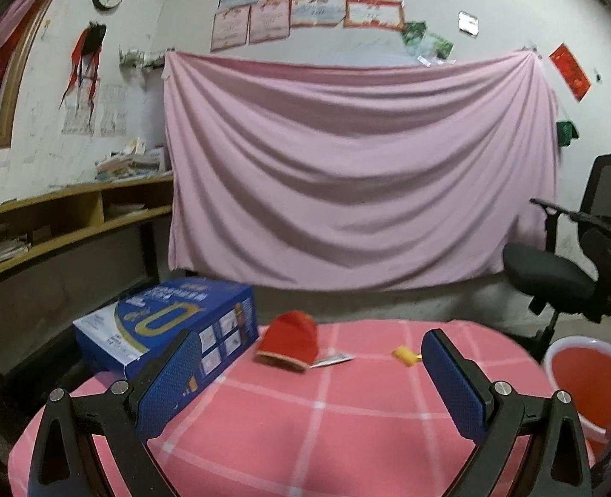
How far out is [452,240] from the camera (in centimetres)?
95.8

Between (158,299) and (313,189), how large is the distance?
0.82 m

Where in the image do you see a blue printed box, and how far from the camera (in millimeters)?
[167, 331], 193 millimeters

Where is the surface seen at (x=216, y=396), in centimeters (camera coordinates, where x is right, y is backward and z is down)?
(-8.7, -21.3, 14.2)

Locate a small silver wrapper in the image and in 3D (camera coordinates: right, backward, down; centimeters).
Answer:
(333, 359), at (3.2, -28.5, 13.0)

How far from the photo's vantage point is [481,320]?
43.12 inches

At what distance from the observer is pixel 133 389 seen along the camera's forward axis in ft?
0.19

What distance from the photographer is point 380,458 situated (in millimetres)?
150

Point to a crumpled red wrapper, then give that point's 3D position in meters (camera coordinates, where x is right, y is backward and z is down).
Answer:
(290, 346), at (-0.016, -0.271, 0.107)

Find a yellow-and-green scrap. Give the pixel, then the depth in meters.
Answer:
(406, 356), 0.285 meters

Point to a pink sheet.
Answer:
(358, 174)

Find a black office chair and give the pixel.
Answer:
(571,263)

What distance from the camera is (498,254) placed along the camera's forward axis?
0.94m

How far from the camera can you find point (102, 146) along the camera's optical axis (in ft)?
2.85

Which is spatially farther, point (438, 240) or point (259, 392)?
point (438, 240)

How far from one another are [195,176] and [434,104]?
103.9 cm

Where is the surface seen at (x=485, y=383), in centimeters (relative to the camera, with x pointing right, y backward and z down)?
(5.8, -6.1, 4.3)

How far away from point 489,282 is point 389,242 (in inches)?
23.09

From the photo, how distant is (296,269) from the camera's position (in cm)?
108.4

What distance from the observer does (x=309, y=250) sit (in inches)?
42.18

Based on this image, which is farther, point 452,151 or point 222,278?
point 222,278

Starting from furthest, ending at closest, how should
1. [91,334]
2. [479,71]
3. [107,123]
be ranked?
[107,123]
[479,71]
[91,334]

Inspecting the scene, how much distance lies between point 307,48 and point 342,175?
62.1 centimetres
